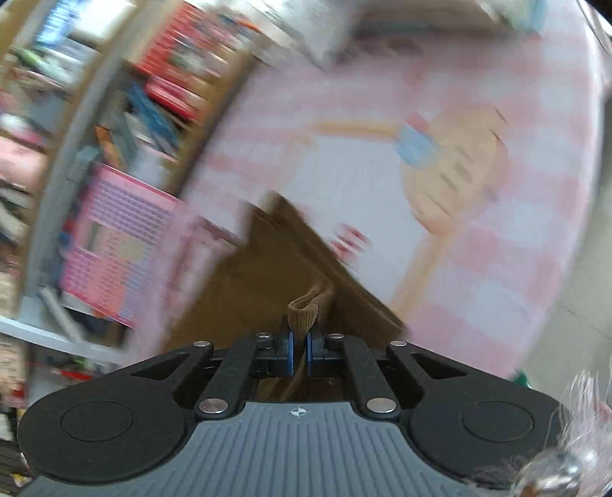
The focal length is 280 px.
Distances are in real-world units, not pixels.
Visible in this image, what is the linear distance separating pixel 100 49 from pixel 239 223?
479 millimetres

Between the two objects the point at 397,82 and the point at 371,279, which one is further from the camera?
the point at 397,82

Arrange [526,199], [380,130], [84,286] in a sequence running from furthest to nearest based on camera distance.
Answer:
[84,286] > [380,130] > [526,199]

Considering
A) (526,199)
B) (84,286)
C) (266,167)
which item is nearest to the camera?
(526,199)

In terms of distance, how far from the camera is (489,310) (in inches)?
5.52

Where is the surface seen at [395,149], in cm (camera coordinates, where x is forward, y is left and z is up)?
(22.7, -8.8, 9.2)

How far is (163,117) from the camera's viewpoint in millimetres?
561

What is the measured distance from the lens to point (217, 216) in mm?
428

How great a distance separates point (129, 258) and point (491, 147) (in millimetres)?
659

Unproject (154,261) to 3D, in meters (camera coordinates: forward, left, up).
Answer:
(0.578, 0.311, -0.016)

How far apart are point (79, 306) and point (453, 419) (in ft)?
2.543

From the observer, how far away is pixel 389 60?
26.1 cm

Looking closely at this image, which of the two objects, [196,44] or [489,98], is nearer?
[489,98]

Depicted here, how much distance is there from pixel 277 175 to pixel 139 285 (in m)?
0.440

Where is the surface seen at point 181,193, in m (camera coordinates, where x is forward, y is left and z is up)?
(0.594, 0.255, 0.136)

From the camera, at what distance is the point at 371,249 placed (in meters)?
0.218

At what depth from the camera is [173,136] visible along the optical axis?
0.594 meters

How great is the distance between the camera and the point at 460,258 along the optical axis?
164mm

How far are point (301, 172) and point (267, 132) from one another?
0.458 ft

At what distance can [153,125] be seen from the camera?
1.829ft

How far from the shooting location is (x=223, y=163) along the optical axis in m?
0.483

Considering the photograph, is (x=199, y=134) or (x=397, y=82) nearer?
(x=397, y=82)

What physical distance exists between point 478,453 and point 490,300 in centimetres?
13.4
